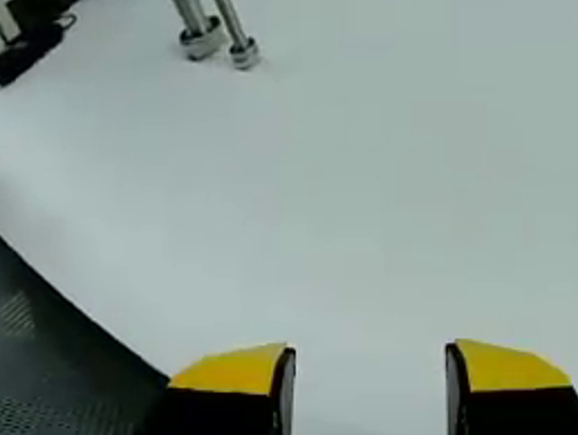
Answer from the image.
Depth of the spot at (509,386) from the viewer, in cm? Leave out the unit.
8.6

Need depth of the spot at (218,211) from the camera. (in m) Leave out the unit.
0.242

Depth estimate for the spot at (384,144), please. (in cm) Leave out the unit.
23.0

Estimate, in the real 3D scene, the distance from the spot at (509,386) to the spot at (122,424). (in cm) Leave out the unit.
16.9

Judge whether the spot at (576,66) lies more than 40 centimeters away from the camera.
No

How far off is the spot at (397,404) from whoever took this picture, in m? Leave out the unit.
0.154

